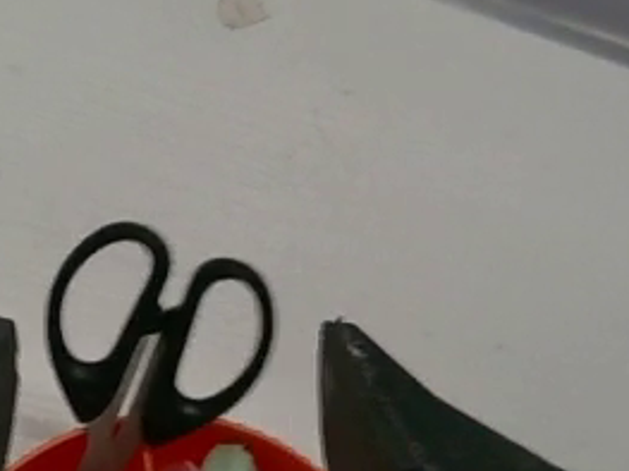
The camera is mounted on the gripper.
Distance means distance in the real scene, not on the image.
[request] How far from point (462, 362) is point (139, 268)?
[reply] 0.153 m
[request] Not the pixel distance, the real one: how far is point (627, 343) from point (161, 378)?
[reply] 0.292 m
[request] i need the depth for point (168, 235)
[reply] 0.414 m
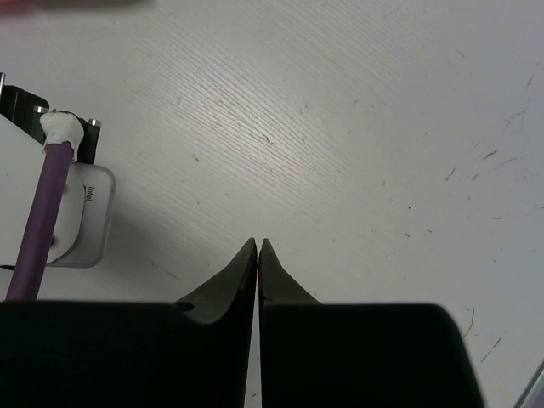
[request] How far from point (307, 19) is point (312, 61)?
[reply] 0.035 m
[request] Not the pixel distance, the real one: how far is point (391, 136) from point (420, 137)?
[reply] 0.028 m
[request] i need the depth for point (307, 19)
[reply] 0.280 m
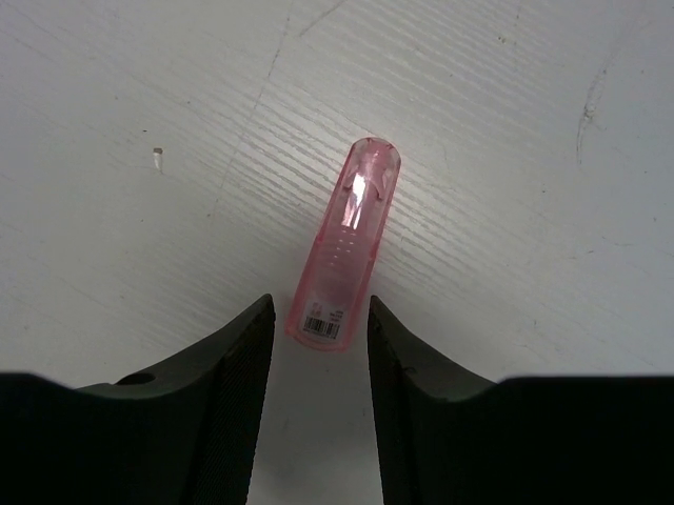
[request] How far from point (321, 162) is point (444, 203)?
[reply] 0.053 m
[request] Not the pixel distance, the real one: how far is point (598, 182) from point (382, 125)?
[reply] 0.092 m
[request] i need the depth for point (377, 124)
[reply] 0.165 m
